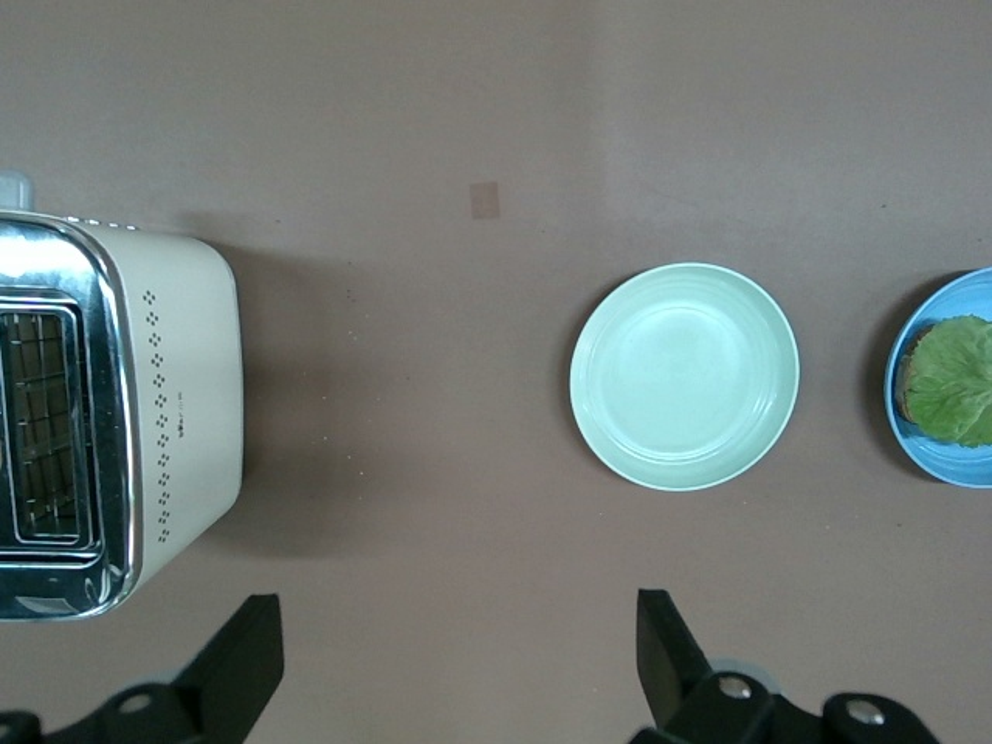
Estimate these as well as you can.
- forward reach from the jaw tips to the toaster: 7.5 inches
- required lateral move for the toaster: left
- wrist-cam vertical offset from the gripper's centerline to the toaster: up 0.5 inches
